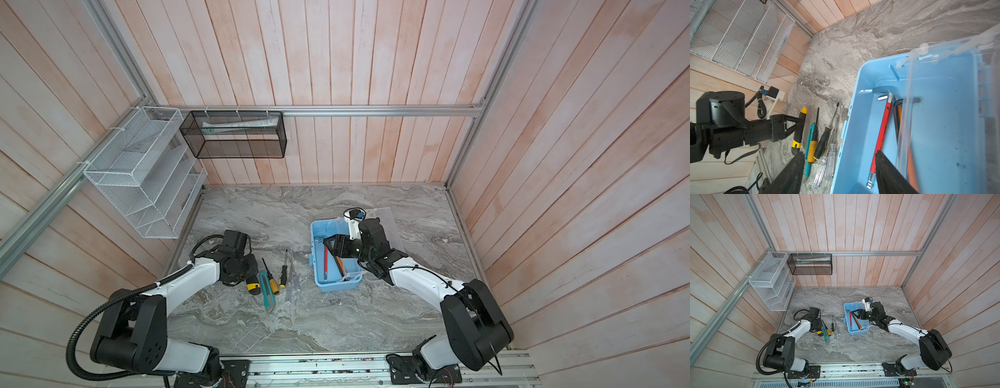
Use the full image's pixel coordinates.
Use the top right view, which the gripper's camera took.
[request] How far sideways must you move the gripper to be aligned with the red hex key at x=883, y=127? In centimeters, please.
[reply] 9.0 cm right to line up with the red hex key at x=883, y=127.
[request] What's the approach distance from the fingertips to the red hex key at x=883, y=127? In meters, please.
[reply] About 0.097 m, forward only.
